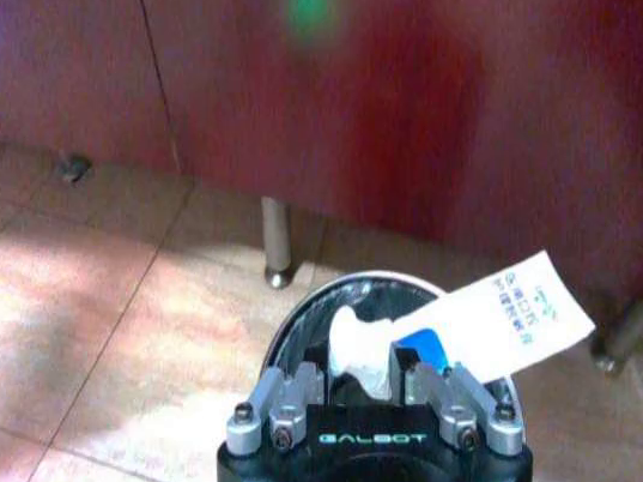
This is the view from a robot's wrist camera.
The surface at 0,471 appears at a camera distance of 586 millimetres.
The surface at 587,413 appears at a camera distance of 636 millimetres.
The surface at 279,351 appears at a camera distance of 402 millimetres.
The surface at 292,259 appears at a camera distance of 780 millimetres.
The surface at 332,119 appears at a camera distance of 480 millimetres.
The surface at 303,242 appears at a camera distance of 800 millimetres.
